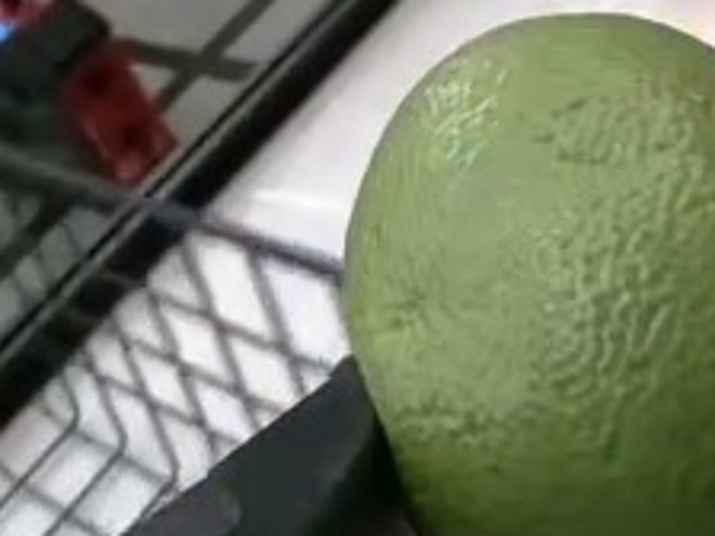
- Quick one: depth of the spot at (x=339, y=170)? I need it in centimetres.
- Roughly 46 cm.
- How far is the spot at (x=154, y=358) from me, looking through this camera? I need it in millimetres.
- Roughly 419 mm.
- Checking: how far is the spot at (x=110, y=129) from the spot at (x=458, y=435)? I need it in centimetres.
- Roughly 180 cm.
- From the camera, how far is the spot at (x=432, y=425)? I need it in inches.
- Roughly 3 in.
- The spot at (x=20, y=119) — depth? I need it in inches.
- Roughly 73 in.
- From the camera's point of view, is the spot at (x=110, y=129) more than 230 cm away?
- Nope.
